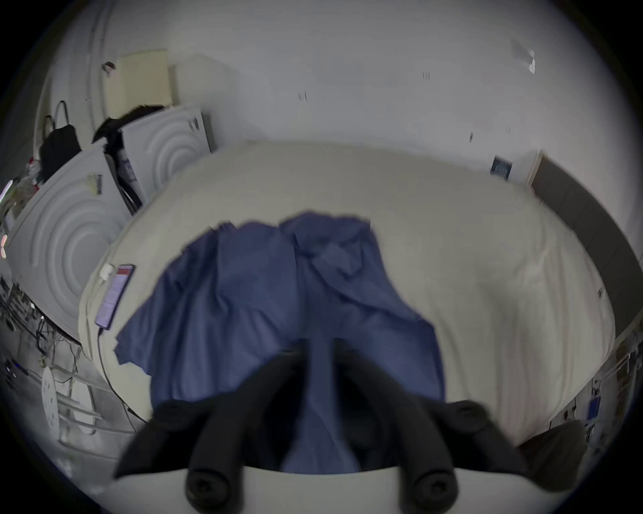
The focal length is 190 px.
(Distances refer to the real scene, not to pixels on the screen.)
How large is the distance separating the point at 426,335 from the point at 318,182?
0.426m

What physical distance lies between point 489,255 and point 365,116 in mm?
917

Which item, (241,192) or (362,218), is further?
(241,192)

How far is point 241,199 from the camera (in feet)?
1.399

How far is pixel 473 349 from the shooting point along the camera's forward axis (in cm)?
18.9

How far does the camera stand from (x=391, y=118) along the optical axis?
2.606 feet

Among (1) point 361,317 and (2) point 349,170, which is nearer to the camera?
(1) point 361,317

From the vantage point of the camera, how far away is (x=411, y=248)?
1.032 feet

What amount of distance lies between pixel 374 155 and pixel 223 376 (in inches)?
32.46

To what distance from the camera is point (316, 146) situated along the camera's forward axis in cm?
75.4

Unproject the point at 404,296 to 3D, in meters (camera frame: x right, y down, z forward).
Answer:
(0.117, 0.056, 0.251)

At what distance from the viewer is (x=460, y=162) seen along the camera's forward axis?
0.844m

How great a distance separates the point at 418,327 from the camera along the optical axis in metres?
0.212

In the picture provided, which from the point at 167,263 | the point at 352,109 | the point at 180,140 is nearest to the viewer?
the point at 167,263

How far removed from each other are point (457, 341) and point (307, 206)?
367mm

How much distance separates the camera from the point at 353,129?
2.894 ft

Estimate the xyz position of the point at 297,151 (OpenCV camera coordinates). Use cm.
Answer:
(-9.9, -43.4, 69.2)

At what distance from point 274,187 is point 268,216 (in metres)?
0.131

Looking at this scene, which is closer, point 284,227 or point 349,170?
point 284,227

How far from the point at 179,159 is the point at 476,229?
121.9 centimetres

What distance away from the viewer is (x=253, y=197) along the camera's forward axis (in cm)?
42.9

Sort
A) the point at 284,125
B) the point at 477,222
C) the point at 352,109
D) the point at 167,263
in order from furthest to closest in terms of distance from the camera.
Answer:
1. the point at 284,125
2. the point at 352,109
3. the point at 477,222
4. the point at 167,263

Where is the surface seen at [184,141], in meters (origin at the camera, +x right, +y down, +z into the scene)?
(-0.704, -0.599, 0.683)
